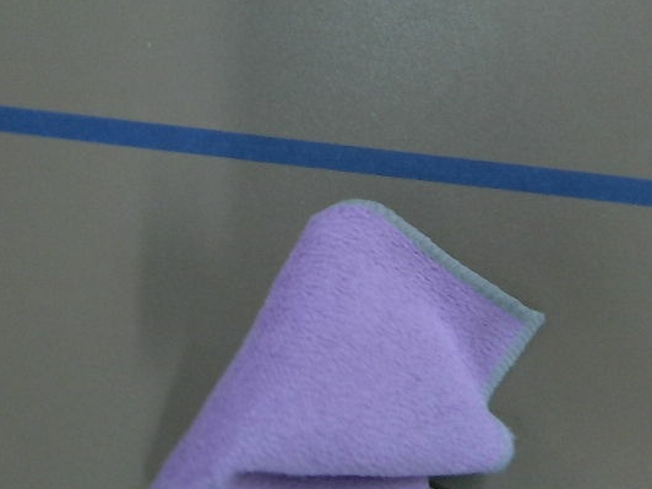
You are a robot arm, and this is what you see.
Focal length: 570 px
depth reading for the spot at pixel (387, 335):
187 mm
the spot at pixel (14, 107) depth estimate:
225 mm
the spot at pixel (43, 185) depth from viewpoint:
224 mm
depth order the spot at pixel (492, 144) vs the spot at pixel (364, 321) - farther:
the spot at pixel (492, 144)
